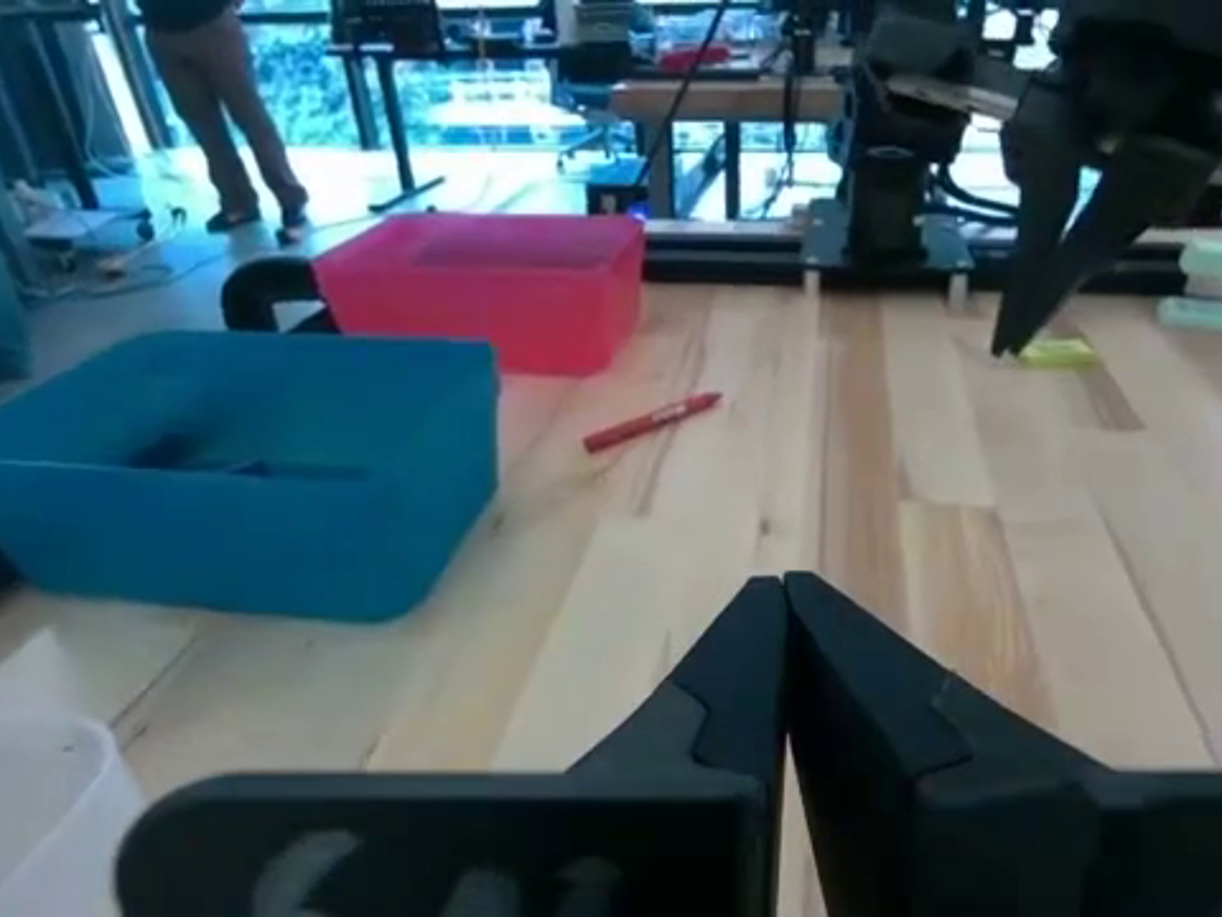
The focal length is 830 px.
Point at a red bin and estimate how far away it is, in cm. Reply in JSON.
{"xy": [515, 281], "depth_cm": 47.7}
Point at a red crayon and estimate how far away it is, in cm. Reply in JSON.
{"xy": [701, 403], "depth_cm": 45.7}
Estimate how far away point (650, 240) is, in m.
0.689
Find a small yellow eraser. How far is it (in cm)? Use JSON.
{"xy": [1057, 352], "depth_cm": 50.3}
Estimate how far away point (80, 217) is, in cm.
335.5
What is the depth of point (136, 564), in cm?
30.6
